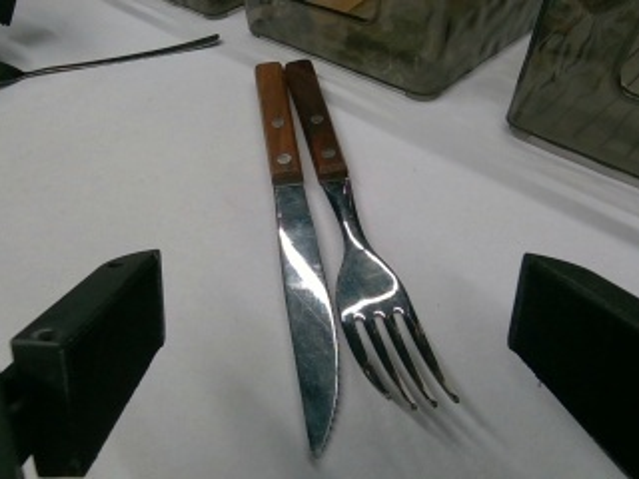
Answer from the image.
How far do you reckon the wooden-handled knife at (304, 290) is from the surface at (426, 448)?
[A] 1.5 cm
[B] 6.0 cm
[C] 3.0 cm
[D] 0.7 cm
[B]
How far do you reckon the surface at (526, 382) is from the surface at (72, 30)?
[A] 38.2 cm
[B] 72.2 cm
[A]
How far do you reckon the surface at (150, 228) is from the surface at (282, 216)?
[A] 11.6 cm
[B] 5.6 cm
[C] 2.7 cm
[B]
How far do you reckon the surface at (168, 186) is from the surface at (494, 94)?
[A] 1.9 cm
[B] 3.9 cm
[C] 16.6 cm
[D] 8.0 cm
[C]
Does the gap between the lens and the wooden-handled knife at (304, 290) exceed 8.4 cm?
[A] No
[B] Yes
[B]
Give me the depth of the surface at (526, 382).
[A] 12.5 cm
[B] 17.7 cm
[A]
